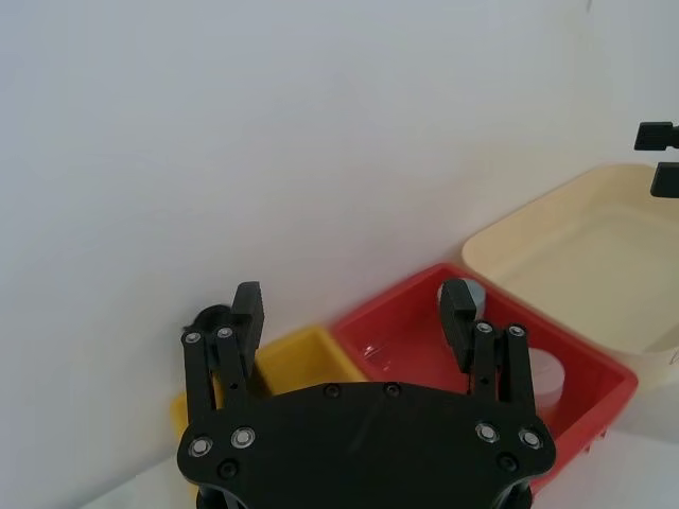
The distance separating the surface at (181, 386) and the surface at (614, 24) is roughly 68.4cm.
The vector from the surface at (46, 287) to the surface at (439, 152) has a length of 40.0cm.
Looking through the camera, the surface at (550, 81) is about 52.1cm away.
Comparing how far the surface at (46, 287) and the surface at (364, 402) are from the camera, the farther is the surface at (46, 287).
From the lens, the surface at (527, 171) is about 56.8cm away.
